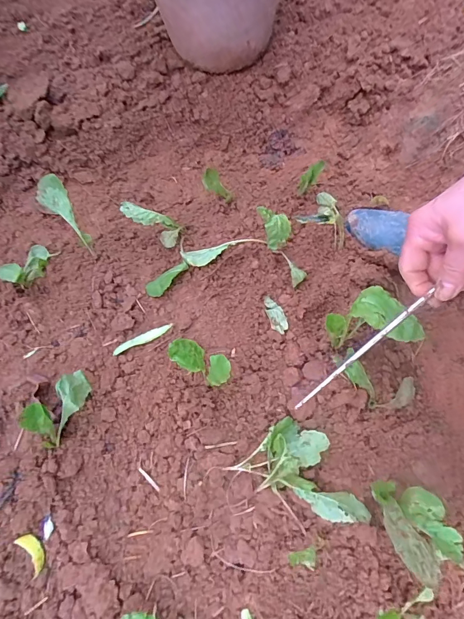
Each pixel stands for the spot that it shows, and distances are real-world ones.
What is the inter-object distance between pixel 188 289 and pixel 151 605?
0.461 meters

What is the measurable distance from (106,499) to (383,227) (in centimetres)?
60.7

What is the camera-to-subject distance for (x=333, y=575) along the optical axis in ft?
1.610

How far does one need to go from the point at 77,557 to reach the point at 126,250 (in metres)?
0.510

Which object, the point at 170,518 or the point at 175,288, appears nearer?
the point at 170,518

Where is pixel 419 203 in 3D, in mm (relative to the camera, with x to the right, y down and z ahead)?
(373, -210, 771)

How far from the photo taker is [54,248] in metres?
0.842

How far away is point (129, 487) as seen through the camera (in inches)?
21.69

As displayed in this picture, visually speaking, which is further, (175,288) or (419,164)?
(419,164)

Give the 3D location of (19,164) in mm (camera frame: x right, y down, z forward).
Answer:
(-504, -345, 921)

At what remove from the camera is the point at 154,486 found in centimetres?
54.8

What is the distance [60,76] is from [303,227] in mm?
772

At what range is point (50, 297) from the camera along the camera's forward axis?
2.407 ft

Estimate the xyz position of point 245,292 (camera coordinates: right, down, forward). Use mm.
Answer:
(23, -30, 676)

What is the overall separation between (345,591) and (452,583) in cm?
13.7

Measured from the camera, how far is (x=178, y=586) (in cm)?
50.0

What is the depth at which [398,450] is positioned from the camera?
0.542 meters

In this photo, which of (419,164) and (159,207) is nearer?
(419,164)

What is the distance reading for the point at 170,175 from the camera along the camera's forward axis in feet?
3.013

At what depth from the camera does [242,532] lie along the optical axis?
51.1 cm

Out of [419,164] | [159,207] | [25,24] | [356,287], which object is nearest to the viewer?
[356,287]

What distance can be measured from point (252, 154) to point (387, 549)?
81.1cm

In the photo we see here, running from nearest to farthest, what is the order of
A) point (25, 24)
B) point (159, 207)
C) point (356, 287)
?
point (356, 287)
point (159, 207)
point (25, 24)
